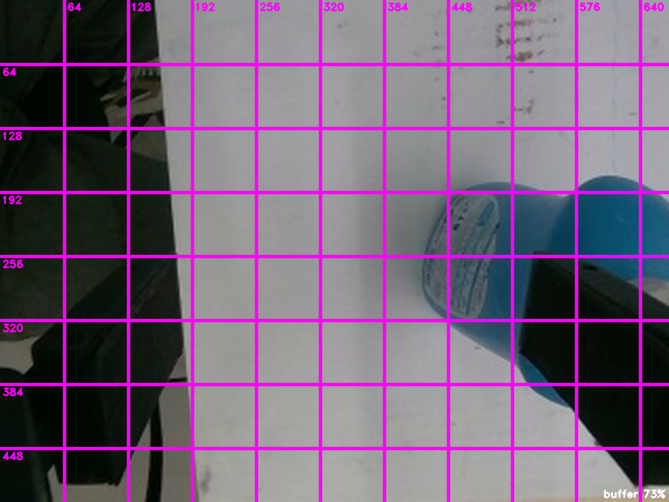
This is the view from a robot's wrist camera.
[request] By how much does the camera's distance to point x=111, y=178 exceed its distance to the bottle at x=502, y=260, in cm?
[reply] 25.0 centimetres
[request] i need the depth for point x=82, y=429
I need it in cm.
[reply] 6.5 centimetres
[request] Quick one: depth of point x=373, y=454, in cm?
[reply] 32.7 centimetres
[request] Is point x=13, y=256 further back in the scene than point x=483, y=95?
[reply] yes
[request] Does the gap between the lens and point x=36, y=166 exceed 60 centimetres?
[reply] no
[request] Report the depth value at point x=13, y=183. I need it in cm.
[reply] 41.3 centimetres
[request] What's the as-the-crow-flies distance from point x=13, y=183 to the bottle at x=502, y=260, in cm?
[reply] 43.9 centimetres
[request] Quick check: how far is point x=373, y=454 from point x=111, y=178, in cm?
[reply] 35.7 centimetres
